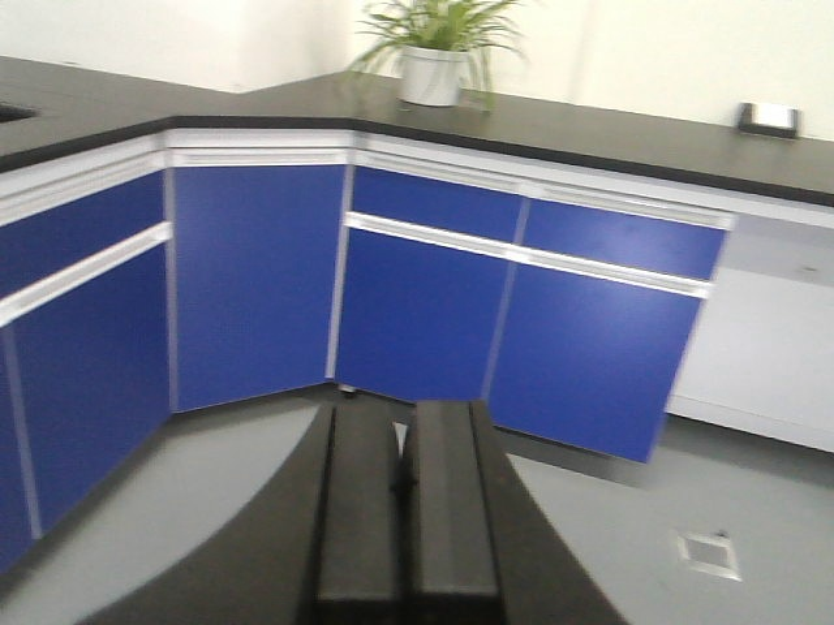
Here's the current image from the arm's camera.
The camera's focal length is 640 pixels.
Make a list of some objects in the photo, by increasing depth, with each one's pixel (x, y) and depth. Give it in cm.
1. blue cabinet: [33, 248]; 93.7 cm
2. blue cabinet: [93, 357]; 112.7 cm
3. blue cabinet: [256, 254]; 139.8 cm
4. blue cabinet: [589, 362]; 143.1 cm
5. blue cabinet: [418, 320]; 152.0 cm
6. potted green plant: [438, 46]; 154.0 cm
7. black and white device: [776, 120]; 171.3 cm

